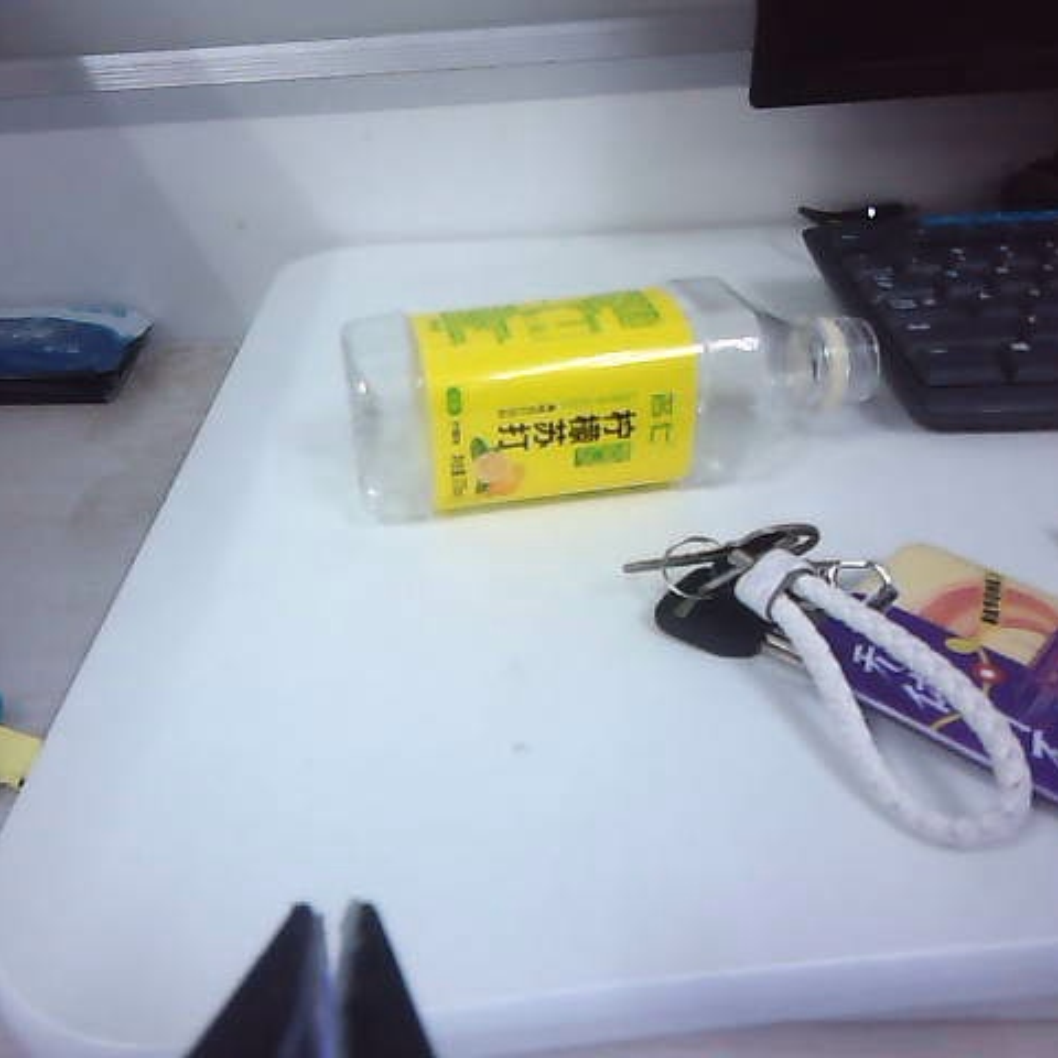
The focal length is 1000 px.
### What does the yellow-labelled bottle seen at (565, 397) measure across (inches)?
2.5 in

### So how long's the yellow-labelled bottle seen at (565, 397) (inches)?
6.9 in

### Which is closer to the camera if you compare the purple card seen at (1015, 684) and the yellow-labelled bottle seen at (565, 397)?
the purple card

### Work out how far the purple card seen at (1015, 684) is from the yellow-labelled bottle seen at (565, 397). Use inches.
5.5 in

